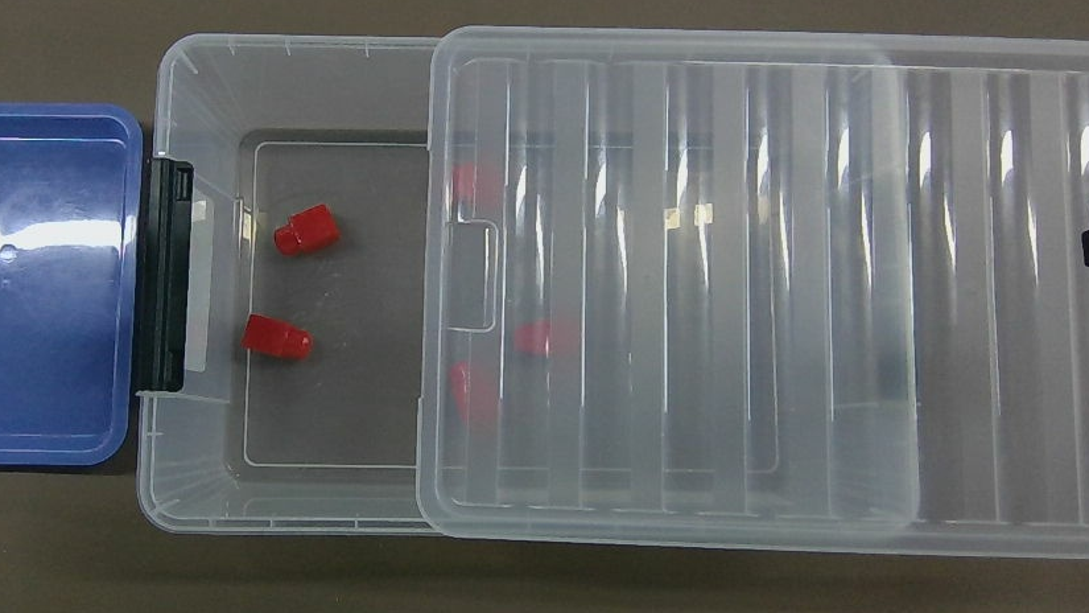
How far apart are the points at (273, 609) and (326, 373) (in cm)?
22.0
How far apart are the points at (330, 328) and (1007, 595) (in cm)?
66.7
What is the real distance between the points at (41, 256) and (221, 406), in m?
0.223
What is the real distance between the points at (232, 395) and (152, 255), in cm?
19.5
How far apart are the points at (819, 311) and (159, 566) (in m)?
0.610
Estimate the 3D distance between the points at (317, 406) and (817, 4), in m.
0.624
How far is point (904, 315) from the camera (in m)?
0.678
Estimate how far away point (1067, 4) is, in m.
0.885
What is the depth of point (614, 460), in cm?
66.7
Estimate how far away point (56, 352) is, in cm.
84.4
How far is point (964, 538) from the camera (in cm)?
65.1
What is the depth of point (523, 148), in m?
0.840
